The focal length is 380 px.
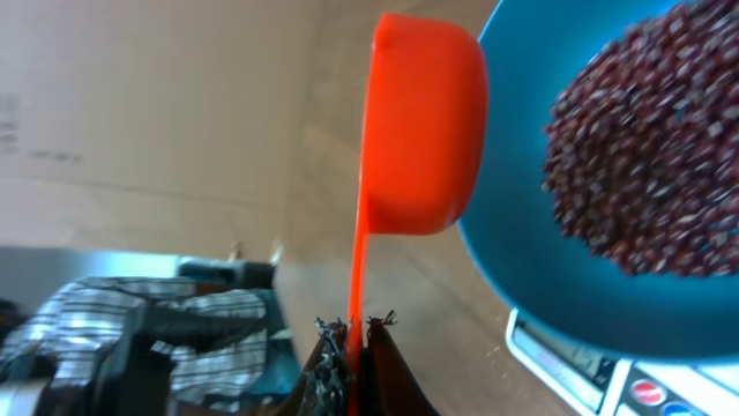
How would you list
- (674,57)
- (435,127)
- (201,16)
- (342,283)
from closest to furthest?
(435,127) → (674,57) → (342,283) → (201,16)

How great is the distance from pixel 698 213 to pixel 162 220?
3.076 feet

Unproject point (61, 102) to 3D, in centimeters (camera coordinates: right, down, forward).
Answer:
(-57.5, -19.6, 70.1)

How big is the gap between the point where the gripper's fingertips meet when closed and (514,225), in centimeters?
12.8

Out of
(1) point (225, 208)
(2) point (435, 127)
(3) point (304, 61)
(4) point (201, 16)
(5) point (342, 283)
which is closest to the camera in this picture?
(2) point (435, 127)

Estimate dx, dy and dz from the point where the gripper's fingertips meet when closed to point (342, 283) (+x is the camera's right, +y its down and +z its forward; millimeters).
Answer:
(-36, 84, 480)

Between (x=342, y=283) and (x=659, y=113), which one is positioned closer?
(x=659, y=113)

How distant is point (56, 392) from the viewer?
181mm

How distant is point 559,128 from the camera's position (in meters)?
0.200

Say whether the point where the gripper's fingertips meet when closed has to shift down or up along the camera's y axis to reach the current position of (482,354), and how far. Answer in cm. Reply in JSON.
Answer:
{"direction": "down", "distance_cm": 8.5}

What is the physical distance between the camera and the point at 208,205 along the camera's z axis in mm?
888

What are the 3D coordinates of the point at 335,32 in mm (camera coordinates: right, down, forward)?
(-63, -352, 759)

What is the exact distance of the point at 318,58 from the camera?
0.853 m

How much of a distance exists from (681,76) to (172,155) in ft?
2.836

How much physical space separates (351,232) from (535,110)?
0.387 m

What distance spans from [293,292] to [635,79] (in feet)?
2.438

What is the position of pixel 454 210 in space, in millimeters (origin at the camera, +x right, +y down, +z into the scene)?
(23, 1, 98)

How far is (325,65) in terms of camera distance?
0.790m

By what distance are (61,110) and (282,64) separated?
1.423ft

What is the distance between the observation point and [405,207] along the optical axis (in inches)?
3.74

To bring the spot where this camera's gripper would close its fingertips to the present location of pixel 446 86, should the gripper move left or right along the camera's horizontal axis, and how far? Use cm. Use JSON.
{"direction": "right", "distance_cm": 2.0}

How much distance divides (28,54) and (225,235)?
50.0 cm

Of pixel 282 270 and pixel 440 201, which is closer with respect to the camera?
pixel 440 201

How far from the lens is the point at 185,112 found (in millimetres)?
790

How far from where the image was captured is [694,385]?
162 millimetres

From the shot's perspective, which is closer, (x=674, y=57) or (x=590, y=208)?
(x=674, y=57)

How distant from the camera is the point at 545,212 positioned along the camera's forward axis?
0.654 ft
